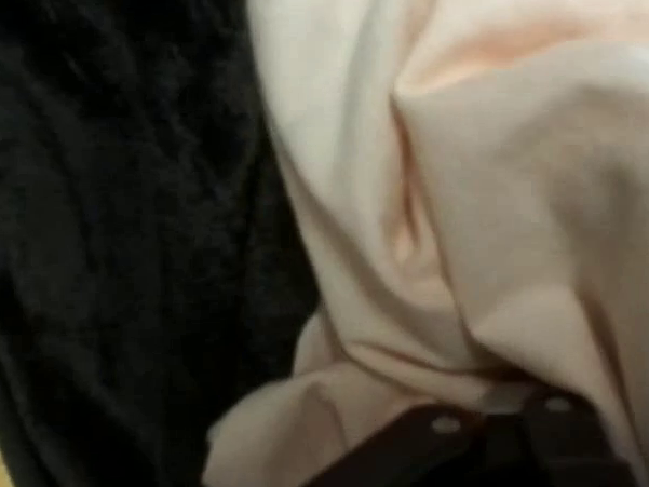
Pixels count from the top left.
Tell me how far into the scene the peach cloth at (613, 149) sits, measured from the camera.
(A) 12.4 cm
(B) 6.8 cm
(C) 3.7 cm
A
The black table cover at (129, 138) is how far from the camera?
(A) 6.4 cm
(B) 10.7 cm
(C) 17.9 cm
C
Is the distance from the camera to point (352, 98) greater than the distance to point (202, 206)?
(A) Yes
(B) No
B
